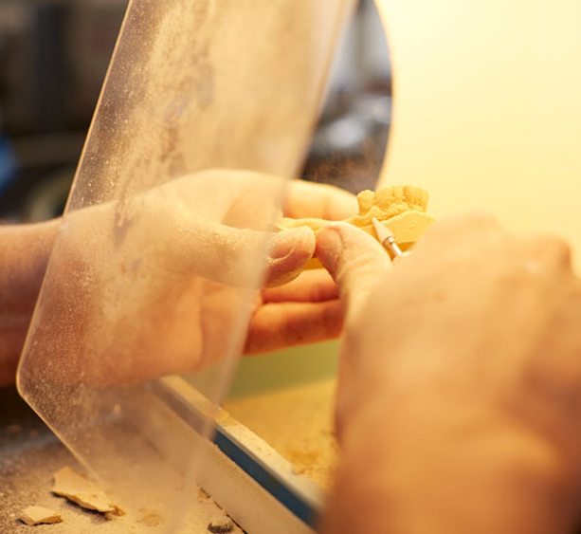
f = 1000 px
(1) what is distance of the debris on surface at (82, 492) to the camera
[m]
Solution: Maybe 0.416 metres.
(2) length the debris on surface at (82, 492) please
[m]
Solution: Roughly 0.033 metres.
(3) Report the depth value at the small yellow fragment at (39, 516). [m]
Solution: I'd estimate 0.396 metres.
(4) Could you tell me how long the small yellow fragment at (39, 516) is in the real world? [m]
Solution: close to 0.017 metres
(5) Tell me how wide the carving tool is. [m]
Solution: Just about 0.006 metres.
